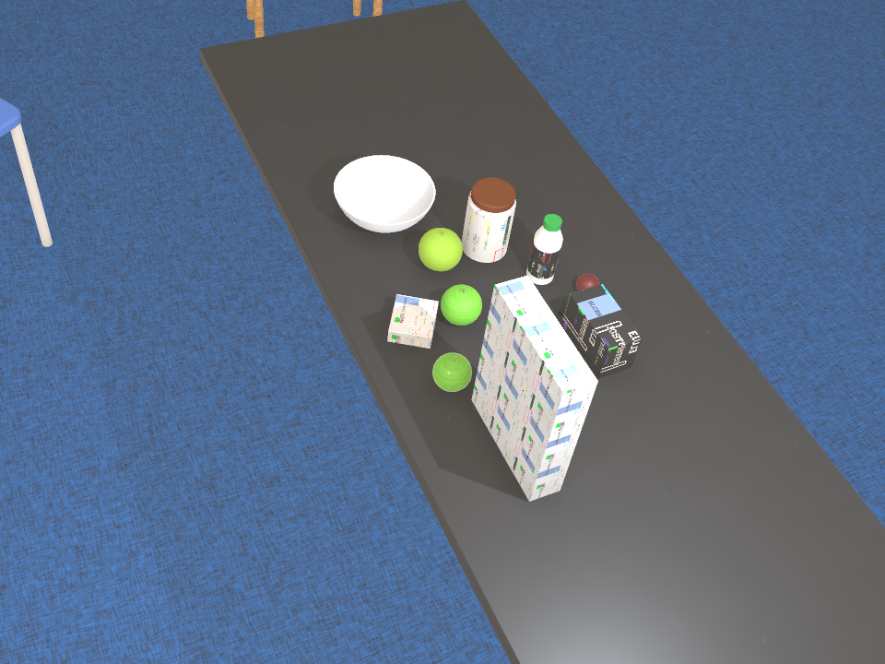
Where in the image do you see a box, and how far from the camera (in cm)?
(601, 330), 166.4 cm

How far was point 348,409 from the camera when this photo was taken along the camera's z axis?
8.865 ft

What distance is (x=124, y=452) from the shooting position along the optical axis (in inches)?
100.72

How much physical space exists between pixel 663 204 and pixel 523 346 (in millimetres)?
2049

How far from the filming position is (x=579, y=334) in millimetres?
1716

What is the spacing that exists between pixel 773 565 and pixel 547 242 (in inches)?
24.38

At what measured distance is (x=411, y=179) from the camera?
190.9 cm

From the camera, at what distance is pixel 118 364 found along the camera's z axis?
272.3cm

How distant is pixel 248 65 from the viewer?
2134 mm

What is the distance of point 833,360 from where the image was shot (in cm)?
297.2

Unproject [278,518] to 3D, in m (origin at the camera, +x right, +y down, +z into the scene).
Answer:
(-0.387, 0.442, 2.483)

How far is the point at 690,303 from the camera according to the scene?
1.827m

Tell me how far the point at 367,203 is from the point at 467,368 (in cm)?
43.8

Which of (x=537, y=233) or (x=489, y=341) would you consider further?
(x=537, y=233)

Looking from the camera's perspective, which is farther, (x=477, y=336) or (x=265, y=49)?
(x=265, y=49)

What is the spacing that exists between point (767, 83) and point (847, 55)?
0.414 metres

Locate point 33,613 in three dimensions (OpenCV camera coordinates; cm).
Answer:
(-88.8, 61.2, 227.9)

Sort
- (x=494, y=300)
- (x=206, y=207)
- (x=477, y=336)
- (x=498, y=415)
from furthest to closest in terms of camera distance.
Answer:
1. (x=206, y=207)
2. (x=477, y=336)
3. (x=498, y=415)
4. (x=494, y=300)
